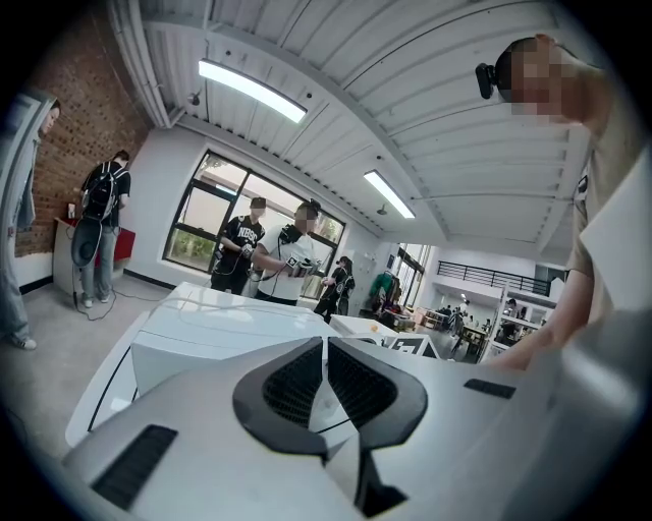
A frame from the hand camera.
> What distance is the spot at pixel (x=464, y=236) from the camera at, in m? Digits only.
2.66
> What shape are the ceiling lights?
Long and rectangular
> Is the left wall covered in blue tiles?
No, it's brick.
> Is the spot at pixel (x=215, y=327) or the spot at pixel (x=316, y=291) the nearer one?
spot at pixel (x=215, y=327)
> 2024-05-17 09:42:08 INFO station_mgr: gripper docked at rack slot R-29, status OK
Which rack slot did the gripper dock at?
The gripper docked at rack slot R-29.
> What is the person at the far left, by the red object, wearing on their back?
A backpack
